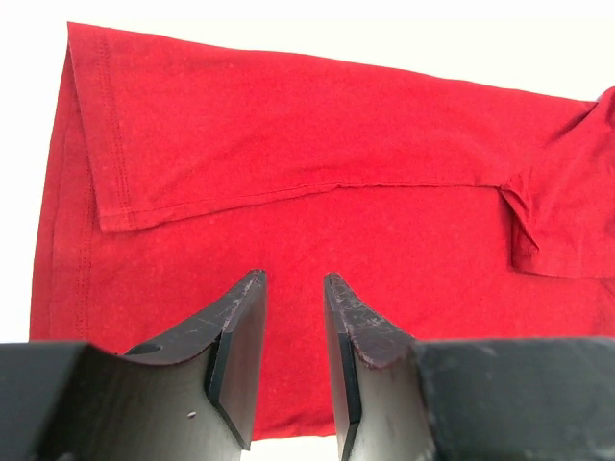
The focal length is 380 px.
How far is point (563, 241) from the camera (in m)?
0.398
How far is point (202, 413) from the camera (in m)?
0.063
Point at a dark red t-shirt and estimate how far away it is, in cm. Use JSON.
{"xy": [206, 165], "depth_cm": 30.9}
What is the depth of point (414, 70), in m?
0.381
